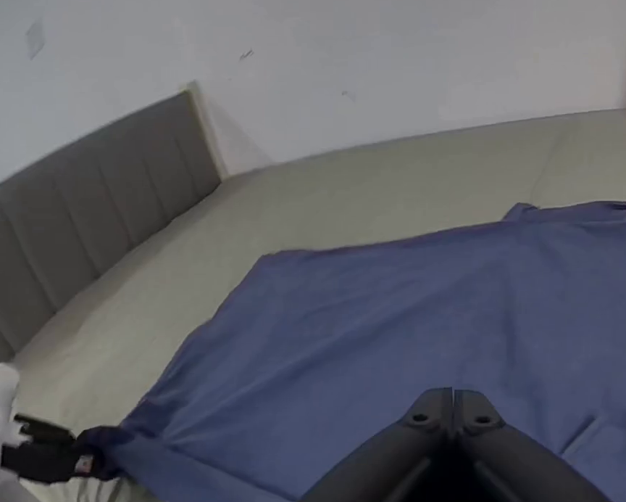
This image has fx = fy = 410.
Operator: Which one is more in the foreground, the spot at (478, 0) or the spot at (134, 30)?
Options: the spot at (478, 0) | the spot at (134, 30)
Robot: the spot at (478, 0)
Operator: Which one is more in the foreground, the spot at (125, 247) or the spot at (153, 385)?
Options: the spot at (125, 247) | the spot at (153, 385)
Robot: the spot at (153, 385)
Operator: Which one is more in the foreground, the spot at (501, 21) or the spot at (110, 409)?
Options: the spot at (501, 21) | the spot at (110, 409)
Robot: the spot at (110, 409)
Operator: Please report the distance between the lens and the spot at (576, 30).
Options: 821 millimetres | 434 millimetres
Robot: 821 millimetres
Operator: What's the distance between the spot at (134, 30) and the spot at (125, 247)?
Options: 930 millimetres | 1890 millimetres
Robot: 930 millimetres
